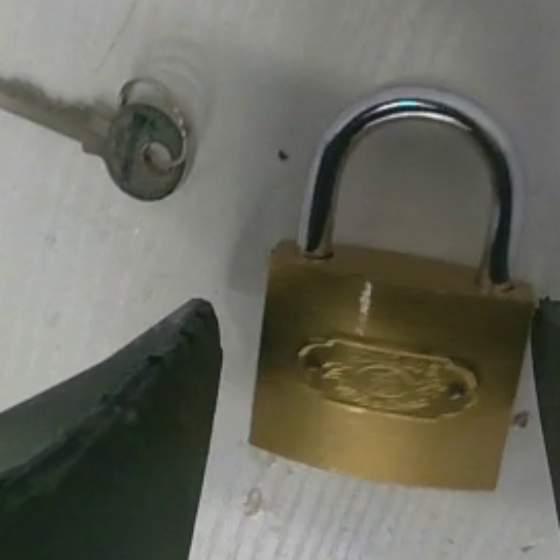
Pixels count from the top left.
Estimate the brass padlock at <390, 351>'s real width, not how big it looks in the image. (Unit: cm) 4.6 centimetres
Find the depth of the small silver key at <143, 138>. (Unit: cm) 15.2 centimetres
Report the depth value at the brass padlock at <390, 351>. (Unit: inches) 5.5 inches
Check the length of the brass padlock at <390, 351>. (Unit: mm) 71 millimetres
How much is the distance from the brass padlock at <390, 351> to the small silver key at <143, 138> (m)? 0.062 metres
